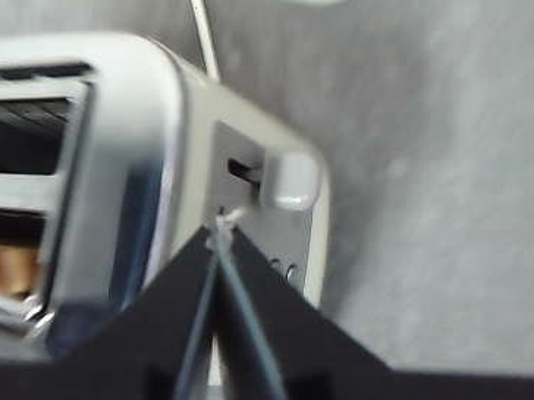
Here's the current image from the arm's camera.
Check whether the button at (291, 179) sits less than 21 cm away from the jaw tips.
yes

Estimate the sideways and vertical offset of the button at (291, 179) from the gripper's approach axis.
2.6 cm right / 5.5 cm down

